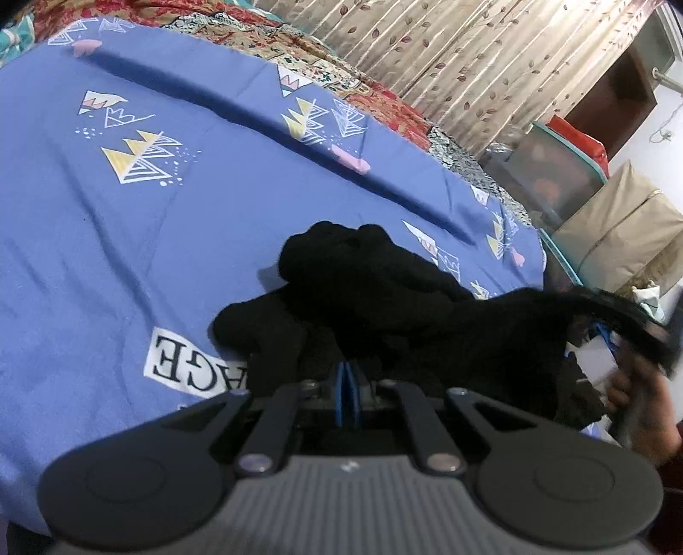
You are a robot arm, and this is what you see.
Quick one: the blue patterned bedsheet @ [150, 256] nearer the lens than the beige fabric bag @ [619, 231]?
yep

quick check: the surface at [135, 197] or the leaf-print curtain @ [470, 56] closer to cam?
the surface at [135, 197]

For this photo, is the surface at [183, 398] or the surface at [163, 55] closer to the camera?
Looks like the surface at [183, 398].

